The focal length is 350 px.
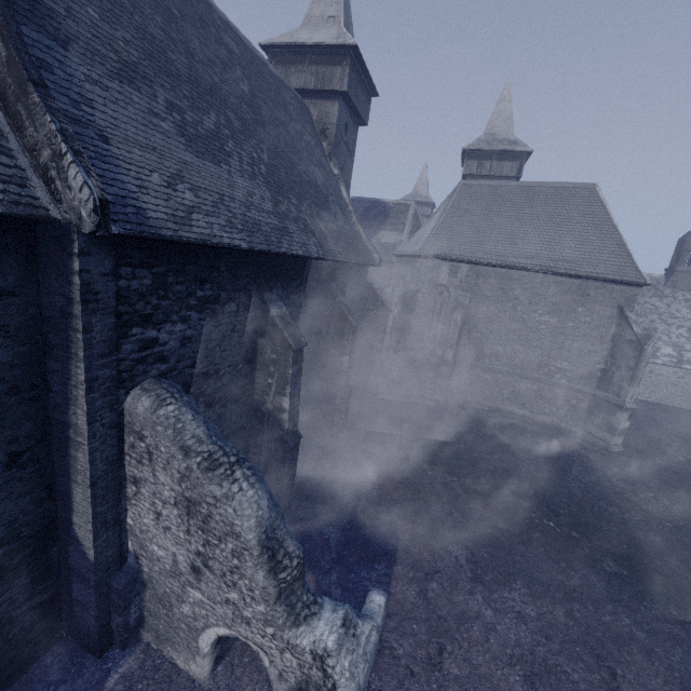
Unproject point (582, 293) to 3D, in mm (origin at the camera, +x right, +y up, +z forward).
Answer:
(10868, 2401, 15844)

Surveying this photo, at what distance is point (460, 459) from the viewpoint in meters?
13.6

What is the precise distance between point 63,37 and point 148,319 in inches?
155

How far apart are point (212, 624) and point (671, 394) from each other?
1246 inches

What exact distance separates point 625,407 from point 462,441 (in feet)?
23.1

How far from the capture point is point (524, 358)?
17.4m

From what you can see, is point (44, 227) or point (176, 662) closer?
point (44, 227)

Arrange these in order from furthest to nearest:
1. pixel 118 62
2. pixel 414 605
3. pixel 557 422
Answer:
pixel 557 422
pixel 414 605
pixel 118 62

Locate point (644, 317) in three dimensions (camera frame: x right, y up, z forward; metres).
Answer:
(22.83, 2.11, 26.42)

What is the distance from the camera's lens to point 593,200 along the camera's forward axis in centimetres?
1716

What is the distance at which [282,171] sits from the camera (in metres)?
10.2

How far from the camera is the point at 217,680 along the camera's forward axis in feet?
18.7

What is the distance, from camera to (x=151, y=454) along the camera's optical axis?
16.9 ft

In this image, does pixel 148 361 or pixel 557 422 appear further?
pixel 557 422

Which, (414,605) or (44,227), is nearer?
(44,227)

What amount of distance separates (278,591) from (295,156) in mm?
12053

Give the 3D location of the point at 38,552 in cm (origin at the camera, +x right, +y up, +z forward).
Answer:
(-465, -313, 523)

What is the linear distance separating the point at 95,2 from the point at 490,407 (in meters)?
19.5

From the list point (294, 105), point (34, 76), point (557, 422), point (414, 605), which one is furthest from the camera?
point (557, 422)

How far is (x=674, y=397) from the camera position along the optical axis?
2448 centimetres

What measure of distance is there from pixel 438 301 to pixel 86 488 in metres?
17.5

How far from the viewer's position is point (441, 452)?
13867 mm

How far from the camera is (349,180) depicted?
18234 millimetres
